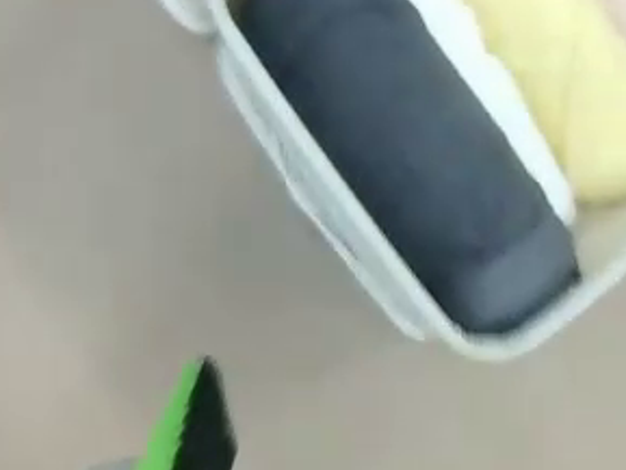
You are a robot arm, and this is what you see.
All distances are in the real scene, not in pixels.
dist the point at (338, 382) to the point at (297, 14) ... 9 inches
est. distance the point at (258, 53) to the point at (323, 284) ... 7 inches
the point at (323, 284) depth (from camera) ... 18 inches
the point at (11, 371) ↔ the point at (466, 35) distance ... 13 inches
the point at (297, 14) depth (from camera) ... 13 inches
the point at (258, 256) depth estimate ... 18 inches
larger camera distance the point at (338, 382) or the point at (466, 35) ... The point at (338, 382)
